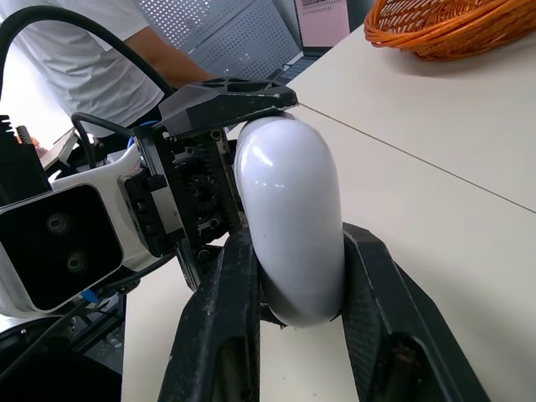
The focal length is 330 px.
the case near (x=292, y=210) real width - 2.1 cm.
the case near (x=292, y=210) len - 5.7 cm.
